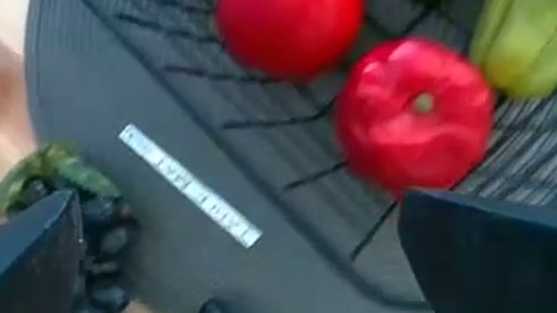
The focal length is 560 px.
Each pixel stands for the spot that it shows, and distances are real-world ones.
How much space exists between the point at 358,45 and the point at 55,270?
239mm

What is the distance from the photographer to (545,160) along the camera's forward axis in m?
0.285

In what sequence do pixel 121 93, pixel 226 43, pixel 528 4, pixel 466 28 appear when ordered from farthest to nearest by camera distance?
pixel 121 93
pixel 466 28
pixel 226 43
pixel 528 4

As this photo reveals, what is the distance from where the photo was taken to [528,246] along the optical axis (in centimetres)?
8.0

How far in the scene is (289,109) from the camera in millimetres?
304

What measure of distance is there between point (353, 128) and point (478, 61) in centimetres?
5.8

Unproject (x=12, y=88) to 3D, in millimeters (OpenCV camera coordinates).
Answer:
(-169, -43, 333)

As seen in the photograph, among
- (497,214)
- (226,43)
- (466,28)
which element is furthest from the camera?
(466,28)

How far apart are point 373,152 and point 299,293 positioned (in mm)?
98

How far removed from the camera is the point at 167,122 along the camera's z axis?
0.314 meters

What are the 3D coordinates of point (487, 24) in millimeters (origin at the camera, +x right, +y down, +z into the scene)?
(84, -54, 238)

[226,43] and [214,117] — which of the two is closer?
[226,43]

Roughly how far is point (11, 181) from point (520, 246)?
26.9cm

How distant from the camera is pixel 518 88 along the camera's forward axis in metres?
0.243

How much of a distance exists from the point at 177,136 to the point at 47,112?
8.8cm

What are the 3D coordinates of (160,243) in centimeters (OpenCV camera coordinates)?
(-6.6, 4.8, 30.9)

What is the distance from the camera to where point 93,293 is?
0.275m

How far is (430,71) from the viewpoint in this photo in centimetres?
23.4

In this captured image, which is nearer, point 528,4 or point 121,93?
point 528,4

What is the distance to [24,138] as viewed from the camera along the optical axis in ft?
1.079

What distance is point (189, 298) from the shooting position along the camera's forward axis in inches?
12.01

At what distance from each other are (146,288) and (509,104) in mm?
210

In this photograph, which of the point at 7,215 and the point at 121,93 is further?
the point at 121,93
